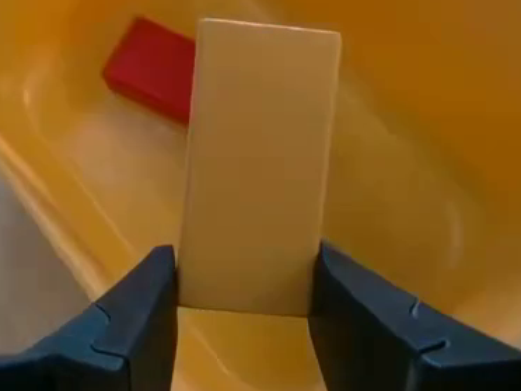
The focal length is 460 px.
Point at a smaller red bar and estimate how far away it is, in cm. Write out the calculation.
Location: (149, 67)
Endpoints: (142, 103), (174, 33)
Apparent span = √((174 − 142)² + (103 − 33)²) = 77 px
Real span ≈ 3.2 cm
Distance = focal length × real span / apparent span = 460 × 3.2 / 77 = 19.1 cm
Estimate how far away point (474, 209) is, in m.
0.17
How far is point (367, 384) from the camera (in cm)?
7.2
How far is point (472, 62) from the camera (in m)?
0.15
